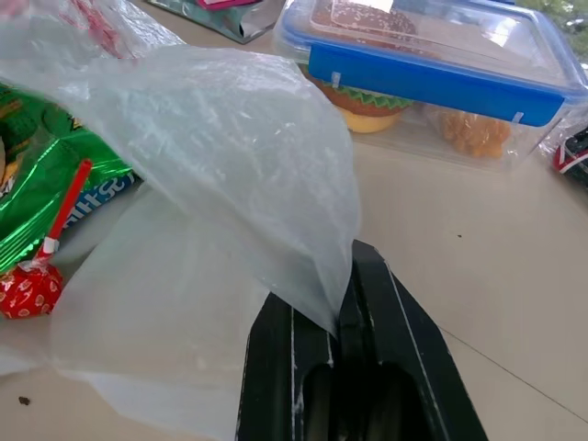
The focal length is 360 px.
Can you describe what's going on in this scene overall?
A black gripper is holding the edge of a translucent whitish plastic bag above a pale, speckled surface. Shiny green packaging and a red wrapped lollipop sit by the bag on the left, and a clear container with blue edging is at the top right. Parts of other packages peek in around the edges.
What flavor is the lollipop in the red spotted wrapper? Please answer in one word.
Unknown
Which lies at the greater depth: the lidded food box at pixel (432, 63) or the spot at pixel (65, 380)?
The lidded food box at pixel (432, 63)
